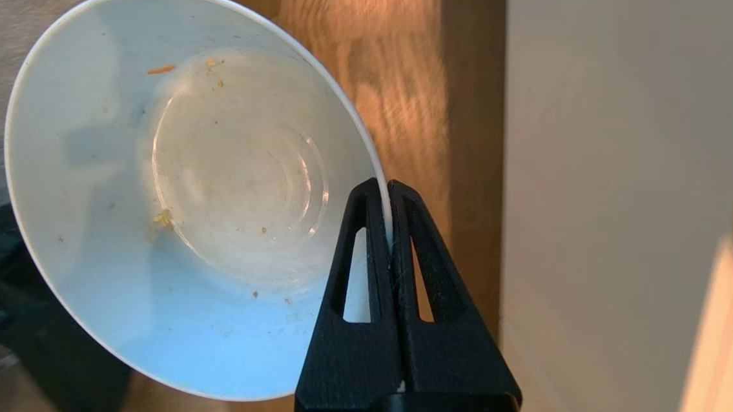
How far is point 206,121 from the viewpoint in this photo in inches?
6.33

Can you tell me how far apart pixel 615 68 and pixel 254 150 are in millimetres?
284

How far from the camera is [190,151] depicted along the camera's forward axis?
0.166 meters

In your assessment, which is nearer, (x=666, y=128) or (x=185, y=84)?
(x=185, y=84)

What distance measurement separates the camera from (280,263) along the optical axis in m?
0.175

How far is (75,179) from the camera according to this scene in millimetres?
147

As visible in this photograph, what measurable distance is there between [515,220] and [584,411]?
0.217 metres

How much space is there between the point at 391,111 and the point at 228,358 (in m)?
0.524

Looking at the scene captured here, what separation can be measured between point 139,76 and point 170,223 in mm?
63

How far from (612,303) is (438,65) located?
0.408 meters

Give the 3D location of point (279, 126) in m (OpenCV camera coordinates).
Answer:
(-0.034, -0.030, 0.158)

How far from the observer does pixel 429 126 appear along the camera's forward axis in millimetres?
646

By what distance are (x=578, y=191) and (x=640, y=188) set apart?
7.9 centimetres

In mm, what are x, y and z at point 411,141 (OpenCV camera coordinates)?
(69, -100, 649)

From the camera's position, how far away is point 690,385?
296mm

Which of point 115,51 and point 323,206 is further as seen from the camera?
point 323,206

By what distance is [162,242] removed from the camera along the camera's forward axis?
17.2cm

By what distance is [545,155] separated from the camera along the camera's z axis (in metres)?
0.430

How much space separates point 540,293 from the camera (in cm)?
47.5

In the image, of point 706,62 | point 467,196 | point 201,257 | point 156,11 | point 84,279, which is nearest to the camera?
point 156,11

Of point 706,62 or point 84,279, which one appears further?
point 706,62

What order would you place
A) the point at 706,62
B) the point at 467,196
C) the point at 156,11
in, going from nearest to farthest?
1. the point at 156,11
2. the point at 706,62
3. the point at 467,196

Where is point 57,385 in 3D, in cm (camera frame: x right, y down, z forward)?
(-35.7, 20.7, 46.0)
